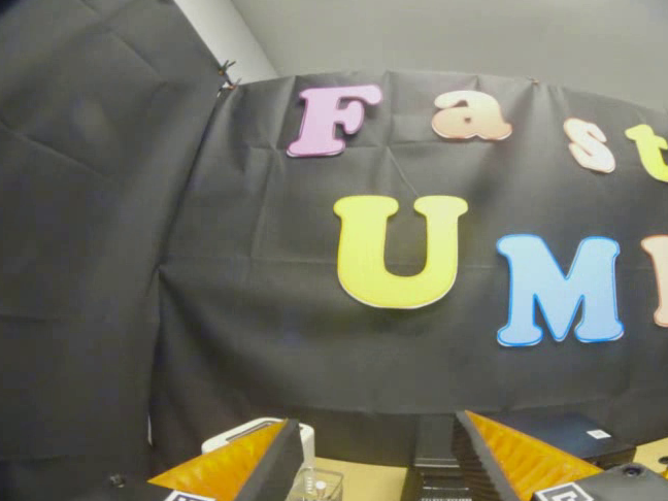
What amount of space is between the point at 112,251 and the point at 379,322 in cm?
70.2

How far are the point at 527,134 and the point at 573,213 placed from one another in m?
0.340

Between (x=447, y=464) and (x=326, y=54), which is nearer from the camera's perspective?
(x=447, y=464)

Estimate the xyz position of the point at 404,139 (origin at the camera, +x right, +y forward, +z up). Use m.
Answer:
(0.212, 0.963, 0.397)

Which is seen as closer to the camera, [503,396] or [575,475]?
[575,475]

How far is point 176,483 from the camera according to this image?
73 millimetres

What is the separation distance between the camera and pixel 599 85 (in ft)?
5.215

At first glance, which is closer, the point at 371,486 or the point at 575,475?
the point at 575,475

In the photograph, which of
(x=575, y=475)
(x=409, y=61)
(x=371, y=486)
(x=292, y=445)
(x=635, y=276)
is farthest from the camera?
(x=409, y=61)

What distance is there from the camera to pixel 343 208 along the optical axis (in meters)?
0.903

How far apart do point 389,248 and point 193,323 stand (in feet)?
1.885

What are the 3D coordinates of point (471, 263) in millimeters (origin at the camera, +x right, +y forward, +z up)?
(340, 765, -33)

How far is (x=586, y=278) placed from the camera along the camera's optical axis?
0.675m

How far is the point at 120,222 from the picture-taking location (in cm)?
73.0

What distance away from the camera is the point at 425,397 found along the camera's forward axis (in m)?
0.679

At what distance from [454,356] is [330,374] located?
0.301 m

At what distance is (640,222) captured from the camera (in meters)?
0.679

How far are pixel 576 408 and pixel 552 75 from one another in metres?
2.529

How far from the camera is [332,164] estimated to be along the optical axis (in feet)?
3.222

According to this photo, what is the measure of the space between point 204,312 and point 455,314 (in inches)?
25.39

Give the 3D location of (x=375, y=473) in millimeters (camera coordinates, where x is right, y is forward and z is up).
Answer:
(82, 595, -584)

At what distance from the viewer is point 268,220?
0.940 meters

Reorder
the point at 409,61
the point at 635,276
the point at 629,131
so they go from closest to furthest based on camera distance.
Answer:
the point at 635,276
the point at 629,131
the point at 409,61
